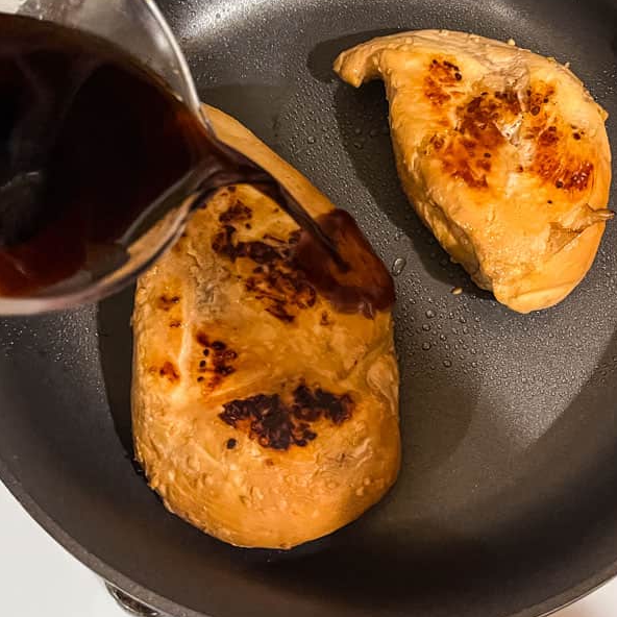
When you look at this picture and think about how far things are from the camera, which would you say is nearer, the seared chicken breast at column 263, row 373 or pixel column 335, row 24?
seared chicken breast at column 263, row 373
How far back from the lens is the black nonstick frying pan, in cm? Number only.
41.4
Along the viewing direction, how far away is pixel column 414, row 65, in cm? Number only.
40.2
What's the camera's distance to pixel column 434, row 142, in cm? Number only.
39.3
